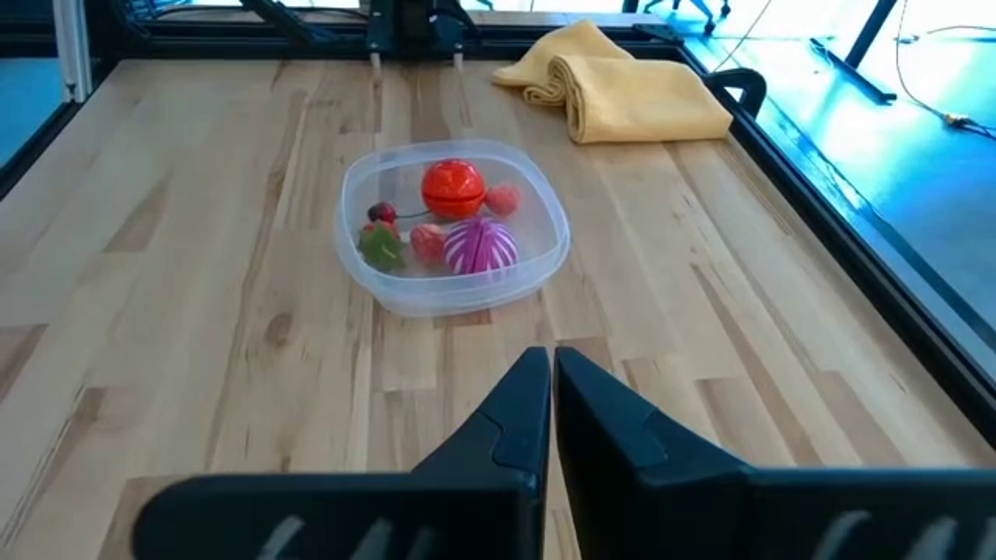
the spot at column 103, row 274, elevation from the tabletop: 0.0 inches
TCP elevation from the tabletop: 8.0 inches
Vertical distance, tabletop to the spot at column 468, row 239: 1.4 inches
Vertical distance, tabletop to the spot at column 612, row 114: 1.1 inches
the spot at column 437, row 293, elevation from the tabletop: 1.0 inches
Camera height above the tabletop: 11.6 inches
